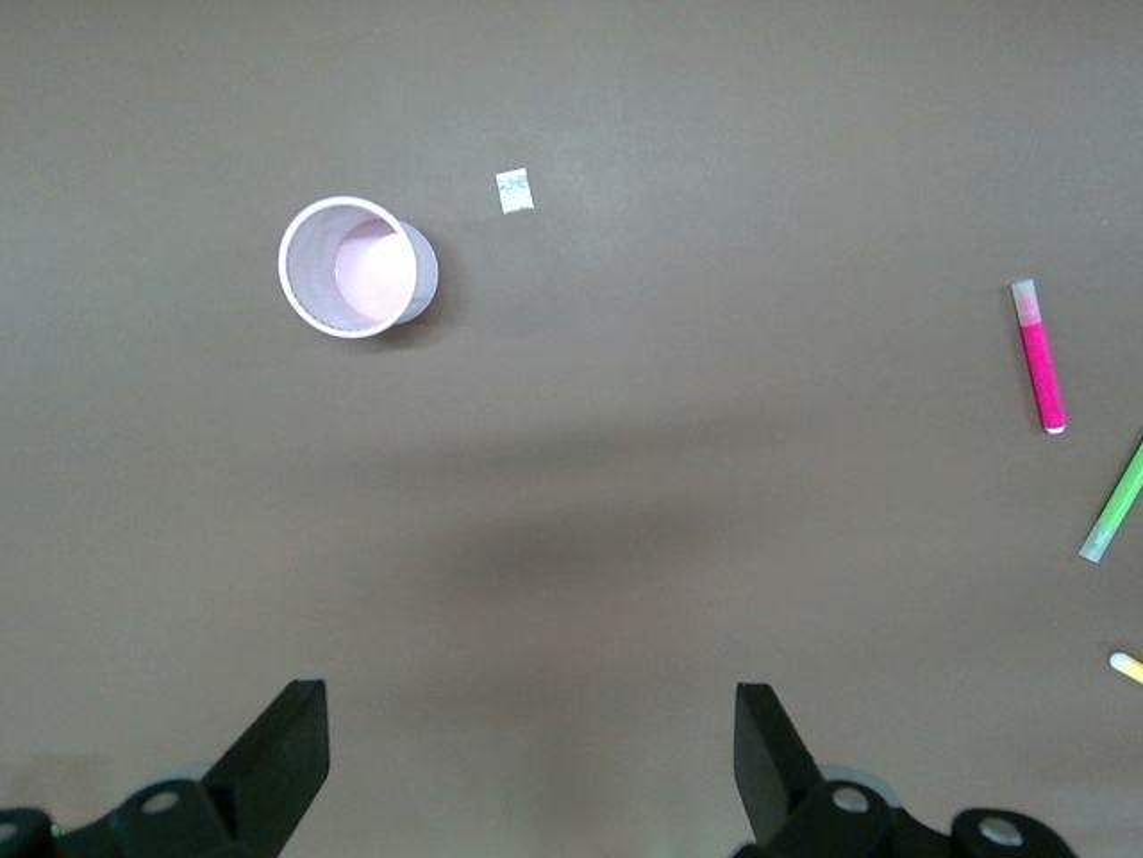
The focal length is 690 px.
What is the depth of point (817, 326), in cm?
56.0
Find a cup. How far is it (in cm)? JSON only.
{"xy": [354, 267], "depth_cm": 54.0}
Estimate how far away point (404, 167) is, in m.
0.530
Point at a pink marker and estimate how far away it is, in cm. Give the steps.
Location: (1049, 403)
Edges: (1022, 281), (1056, 432)
Apparent size = √((1056 − 1022)² + (432 − 281)²) = 155 px
Actual size ≈ 13.0 cm
Depth = focal length × actual size ÷ apparent size = 690 × 13.0 ÷ 155 = 57.9 cm
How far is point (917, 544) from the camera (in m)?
0.601
